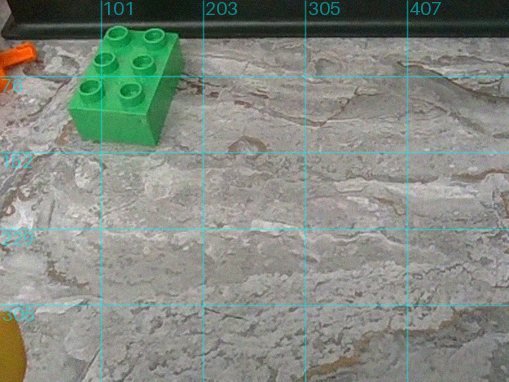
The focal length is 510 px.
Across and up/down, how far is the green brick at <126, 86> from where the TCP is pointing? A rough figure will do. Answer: Left 2 inches; up 0 inches
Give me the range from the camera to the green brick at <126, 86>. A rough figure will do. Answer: 8 inches
